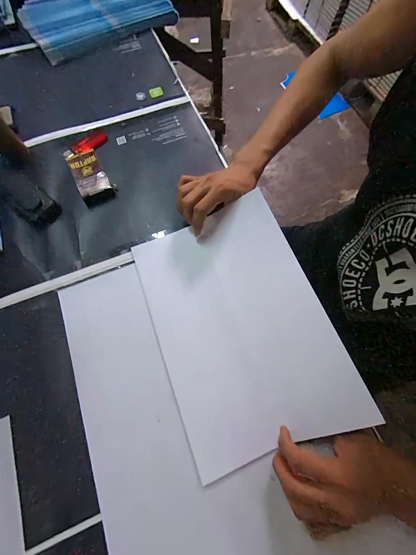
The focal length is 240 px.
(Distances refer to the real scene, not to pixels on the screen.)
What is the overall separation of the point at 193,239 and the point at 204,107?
155.3 cm

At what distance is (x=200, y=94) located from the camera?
4.717 ft

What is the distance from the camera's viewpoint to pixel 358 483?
24.2 centimetres

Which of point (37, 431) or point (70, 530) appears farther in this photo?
point (37, 431)

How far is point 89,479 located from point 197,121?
22.44 inches

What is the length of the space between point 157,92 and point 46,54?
0.26 meters

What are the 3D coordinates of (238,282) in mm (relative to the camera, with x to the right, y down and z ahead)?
(45, 2, 352)

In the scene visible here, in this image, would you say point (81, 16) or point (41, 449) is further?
point (81, 16)

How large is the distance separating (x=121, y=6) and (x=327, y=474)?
0.89 metres

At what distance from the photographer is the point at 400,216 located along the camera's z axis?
10.88 inches

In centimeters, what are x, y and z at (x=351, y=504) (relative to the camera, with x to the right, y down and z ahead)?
(13.1, 20.3, 24.1)

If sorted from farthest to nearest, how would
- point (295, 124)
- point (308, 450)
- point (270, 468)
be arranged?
point (295, 124) → point (270, 468) → point (308, 450)

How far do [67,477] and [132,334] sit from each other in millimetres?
173

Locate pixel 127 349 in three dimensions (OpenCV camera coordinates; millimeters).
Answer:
(-123, 103, 371)

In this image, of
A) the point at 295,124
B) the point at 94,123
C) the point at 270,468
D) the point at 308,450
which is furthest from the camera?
the point at 94,123

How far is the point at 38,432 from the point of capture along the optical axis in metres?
0.33

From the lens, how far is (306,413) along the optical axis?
0.29m

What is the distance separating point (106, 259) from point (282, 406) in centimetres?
30.9

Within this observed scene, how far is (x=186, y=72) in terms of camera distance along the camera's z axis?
1.39m

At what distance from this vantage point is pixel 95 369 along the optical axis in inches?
13.57

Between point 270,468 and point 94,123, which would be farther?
point 94,123

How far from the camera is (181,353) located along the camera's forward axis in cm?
33.2

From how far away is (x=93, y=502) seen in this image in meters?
0.30
